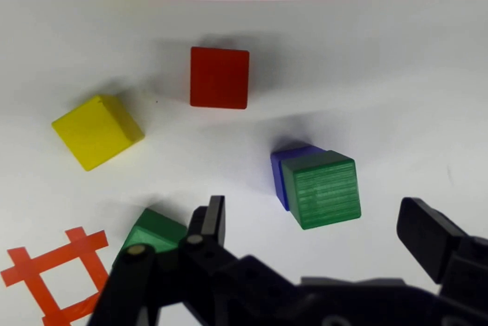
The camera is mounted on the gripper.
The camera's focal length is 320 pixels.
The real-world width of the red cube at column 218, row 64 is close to forty-nine millimetres.
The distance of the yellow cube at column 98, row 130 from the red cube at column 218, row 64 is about one hundred seventeen millimetres.
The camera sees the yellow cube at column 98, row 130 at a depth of two hundred seventy-two millimetres.
